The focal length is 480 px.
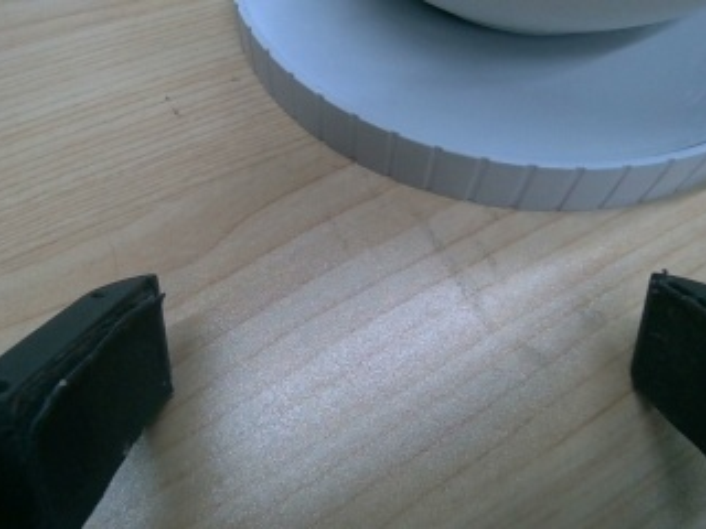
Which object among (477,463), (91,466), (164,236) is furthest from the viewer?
(164,236)

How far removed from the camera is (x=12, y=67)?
176 millimetres

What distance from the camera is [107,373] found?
0.074 meters

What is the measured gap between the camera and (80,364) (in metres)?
0.067

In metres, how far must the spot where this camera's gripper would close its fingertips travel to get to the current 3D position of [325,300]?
0.028

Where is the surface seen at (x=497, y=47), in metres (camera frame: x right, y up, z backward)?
(0.049, 0.073, -0.162)

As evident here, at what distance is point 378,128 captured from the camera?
14.0 cm

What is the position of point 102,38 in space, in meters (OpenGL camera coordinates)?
(-0.097, 0.088, -0.184)

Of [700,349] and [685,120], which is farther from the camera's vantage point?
[685,120]

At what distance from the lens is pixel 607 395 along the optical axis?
126 mm

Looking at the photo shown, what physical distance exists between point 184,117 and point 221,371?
0.092m

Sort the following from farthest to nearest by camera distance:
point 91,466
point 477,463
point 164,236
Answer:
1. point 164,236
2. point 477,463
3. point 91,466

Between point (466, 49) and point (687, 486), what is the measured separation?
14.1 cm

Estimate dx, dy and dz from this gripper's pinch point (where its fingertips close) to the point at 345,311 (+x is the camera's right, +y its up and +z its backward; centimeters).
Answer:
(-1.1, -0.6, -2.1)

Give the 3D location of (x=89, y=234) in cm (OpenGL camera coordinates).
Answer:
(-8.1, 0.9, -14.5)

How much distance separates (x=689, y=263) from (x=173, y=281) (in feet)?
0.503

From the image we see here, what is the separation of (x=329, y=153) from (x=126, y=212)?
0.067 metres

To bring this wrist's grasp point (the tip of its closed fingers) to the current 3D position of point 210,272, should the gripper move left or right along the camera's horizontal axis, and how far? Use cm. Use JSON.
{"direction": "left", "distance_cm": 5.0}

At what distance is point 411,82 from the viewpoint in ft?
0.505

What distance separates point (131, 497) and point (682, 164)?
174 millimetres

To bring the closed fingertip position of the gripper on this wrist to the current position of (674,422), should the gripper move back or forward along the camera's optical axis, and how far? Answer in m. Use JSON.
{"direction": "back", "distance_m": 0.023}

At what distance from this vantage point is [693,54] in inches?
6.35

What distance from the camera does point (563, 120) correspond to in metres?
0.149

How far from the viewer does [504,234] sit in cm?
14.7

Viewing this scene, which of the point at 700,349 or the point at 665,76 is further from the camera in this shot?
the point at 665,76

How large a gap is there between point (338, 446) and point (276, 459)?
0.61 inches

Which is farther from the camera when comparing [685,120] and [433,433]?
[685,120]
